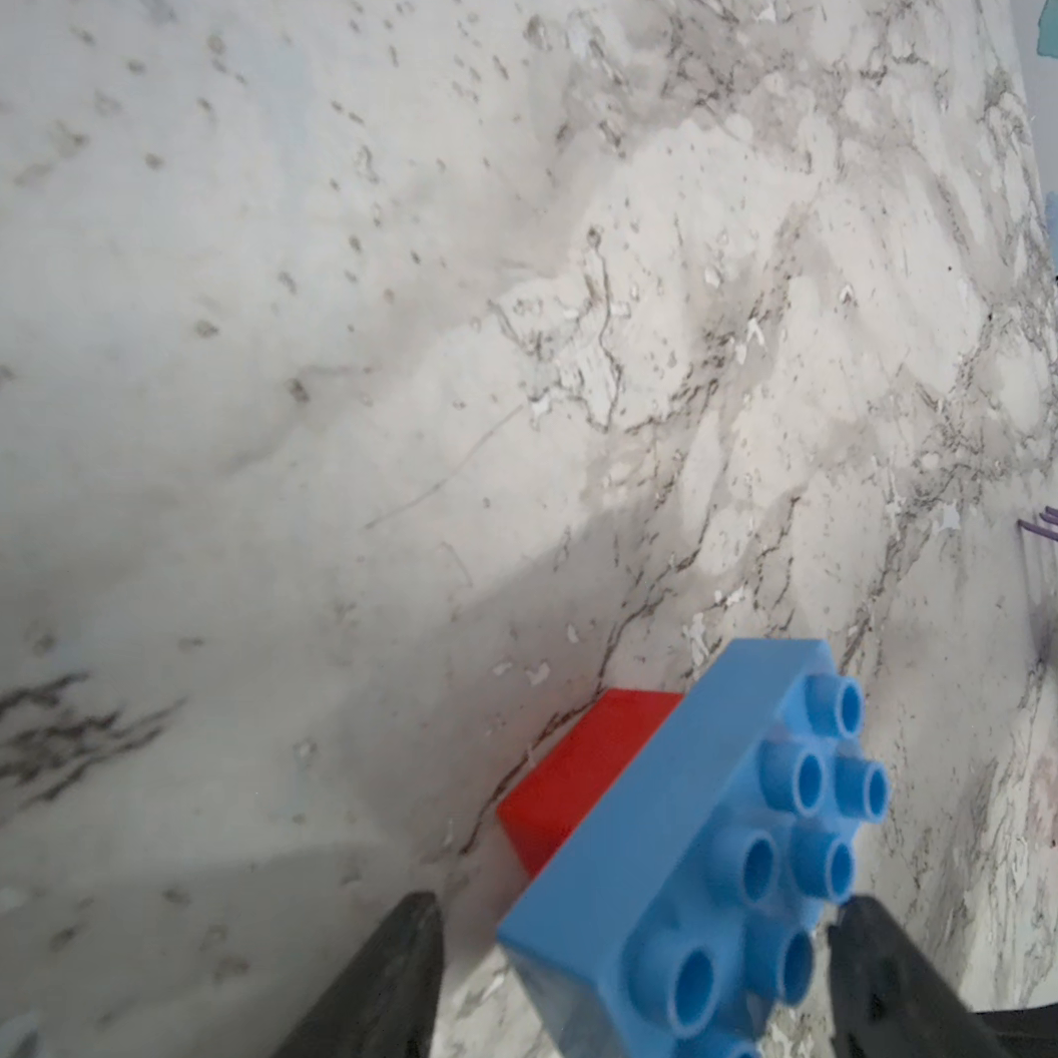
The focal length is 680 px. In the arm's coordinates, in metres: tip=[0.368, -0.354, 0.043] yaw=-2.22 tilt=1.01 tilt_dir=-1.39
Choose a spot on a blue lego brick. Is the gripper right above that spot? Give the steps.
Blue lego brick: pixel (653, 935)
Going straight down, the gripper lands at: (632, 921)
Offset right in the picture ≈ -0.014 m, after correcting for the viewing angle (in raw pixels, the point is right of the landing spot)
Offset up in the picture ≈ 0.005 m, after correcting for the viewing angle (in raw pixels, the point is below the landing spot)
Picture right, in the arm's axes = (cos(yaw), sin(yaw)) = (cos(-2.22), sin(-2.22)) = (-0.605, -0.797)
Picture up, in the arm's axes = (-sin(yaw), cos(yaw)) = (0.797, -0.605)
Move = offset right × picture right + offset up × picture up = -0.014 × (-0.605, -0.797) + 0.005 × (0.797, -0.605) = (0.012, 0.008) m
New position = tip + move = (0.368, -0.354) + (0.012, 0.008) = (0.380, -0.346) m
Distance to move = √(0.012² + 0.008²) = 0.014 m
Lined up (within 0.02 m)? 0.014 < 0.02, so yes
